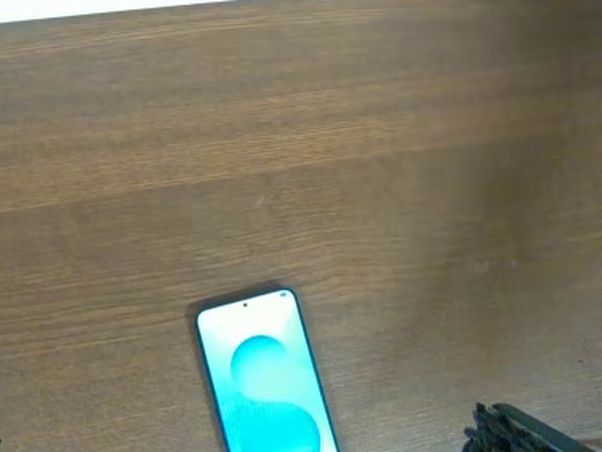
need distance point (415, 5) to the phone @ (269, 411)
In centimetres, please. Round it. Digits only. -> 36
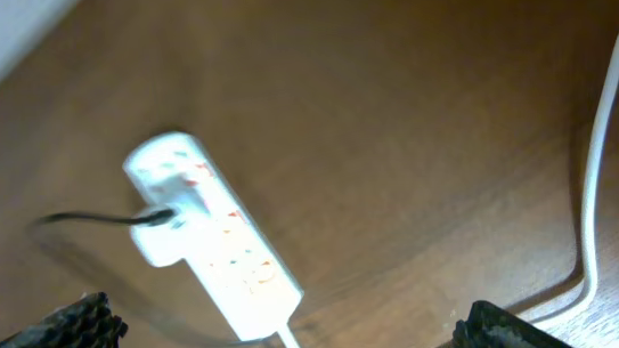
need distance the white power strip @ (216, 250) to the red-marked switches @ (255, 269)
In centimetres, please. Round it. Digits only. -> 4
